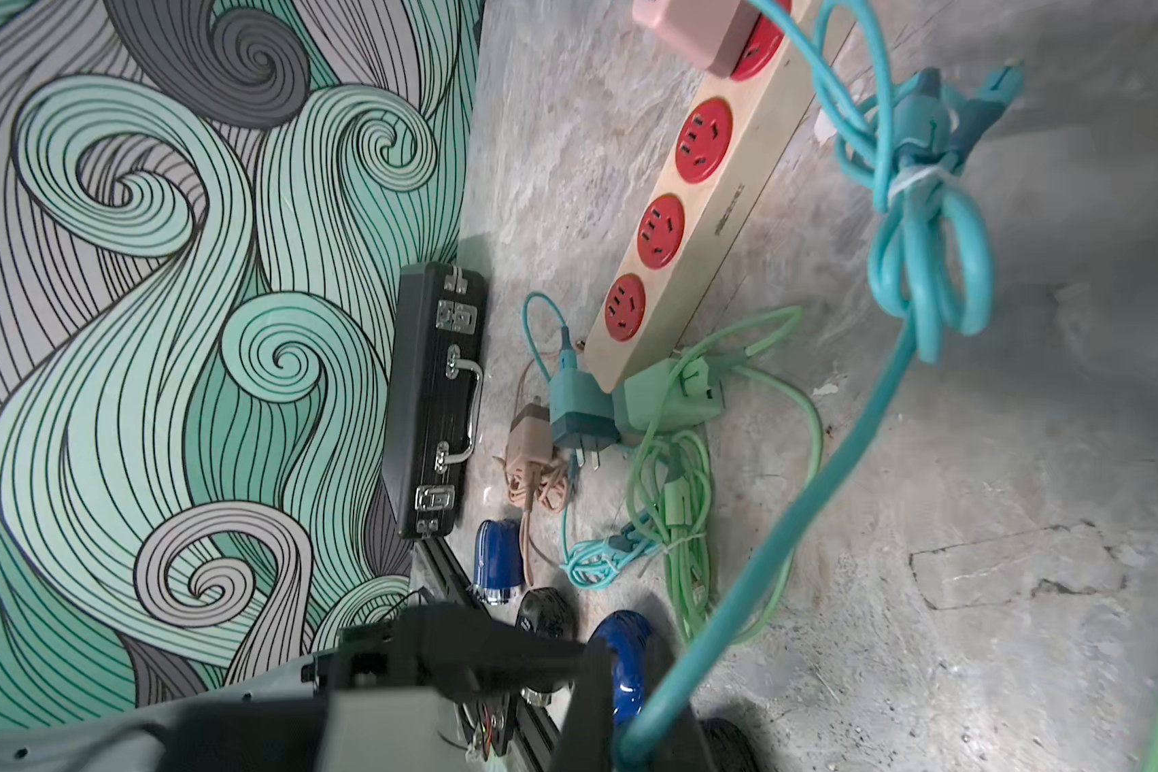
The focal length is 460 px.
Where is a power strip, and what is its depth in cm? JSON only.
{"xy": [749, 109], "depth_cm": 20.6}
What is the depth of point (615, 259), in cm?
33.0
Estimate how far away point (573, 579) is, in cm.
30.2
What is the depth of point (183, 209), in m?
0.52
